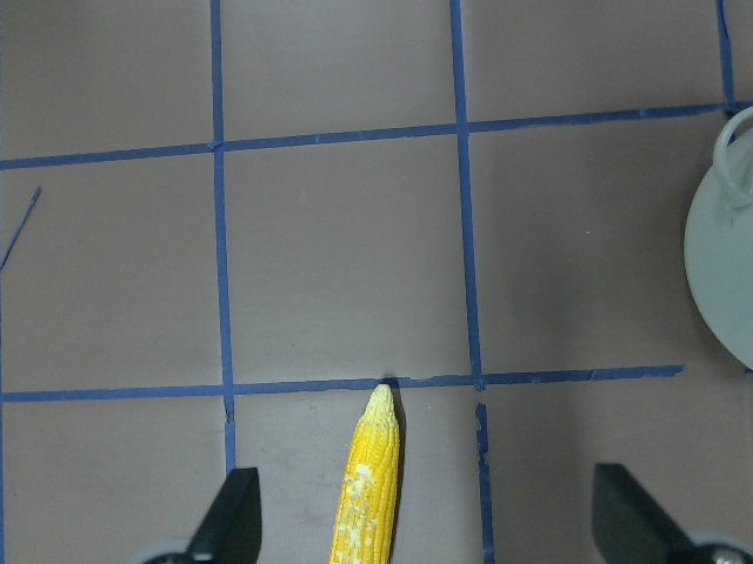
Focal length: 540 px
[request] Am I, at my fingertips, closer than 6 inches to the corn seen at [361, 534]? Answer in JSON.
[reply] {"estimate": false}
